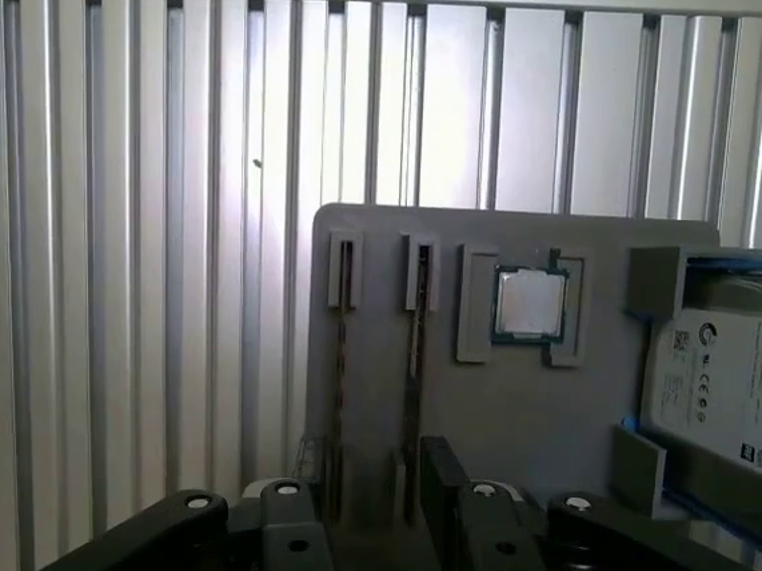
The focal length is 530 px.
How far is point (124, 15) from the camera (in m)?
0.256
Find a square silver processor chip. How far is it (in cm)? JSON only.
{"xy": [529, 306], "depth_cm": 25.4}
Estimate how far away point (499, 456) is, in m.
0.273
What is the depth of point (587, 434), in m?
0.272
